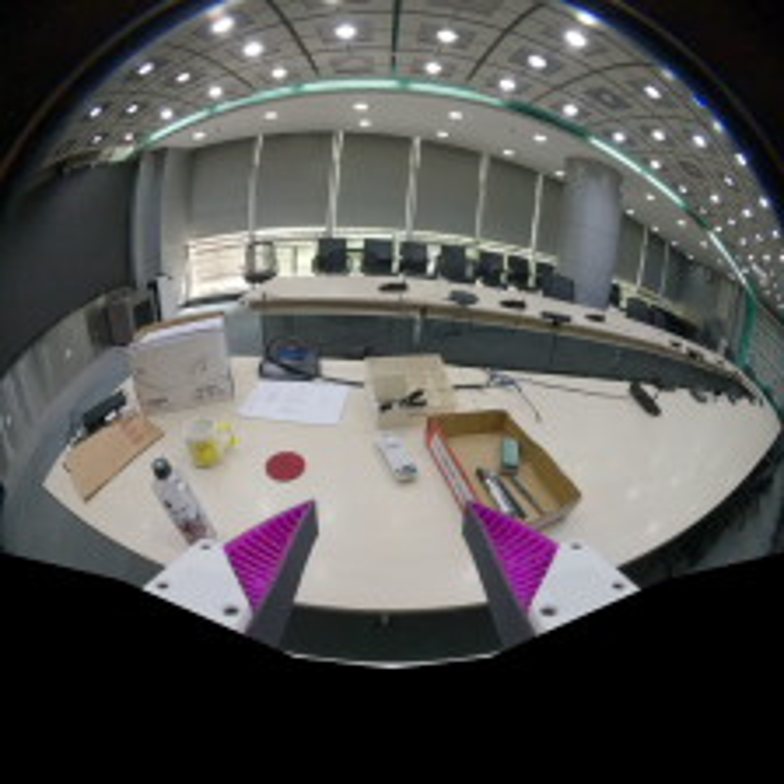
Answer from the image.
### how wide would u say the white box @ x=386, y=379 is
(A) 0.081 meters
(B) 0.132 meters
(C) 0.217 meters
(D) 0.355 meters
C

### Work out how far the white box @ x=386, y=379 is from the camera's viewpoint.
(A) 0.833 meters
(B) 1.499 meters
A

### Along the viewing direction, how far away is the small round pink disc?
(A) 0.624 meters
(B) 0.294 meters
A

